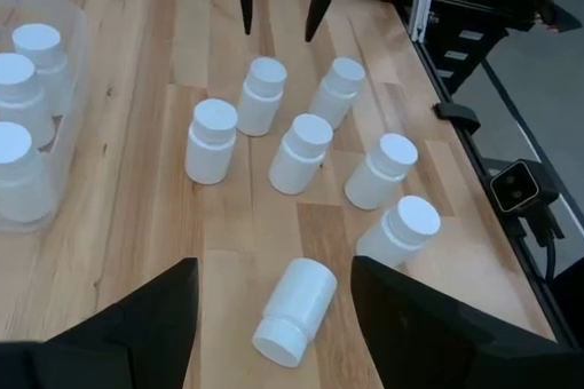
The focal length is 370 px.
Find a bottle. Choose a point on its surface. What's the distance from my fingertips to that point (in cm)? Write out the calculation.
Where the fingertips would meet: pixel (279, 274), depth ≈ 11.0 cm
Bottle: pixel (307, 137), depth ≈ 30.5 cm
Forward = object depth - fingertip depth = 30.5 - 11.0 = 19.5 cm
Right of the fingertips ≈ 4.1 cm
Down from the fingertips ≈ -7.8 cm
Distance = √(forward² + right² + down²) = √(19.5² + 4.1² + (-7.8)²) = 21.4 cm
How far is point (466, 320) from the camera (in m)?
0.066
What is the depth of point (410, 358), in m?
0.075
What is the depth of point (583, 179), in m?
1.902
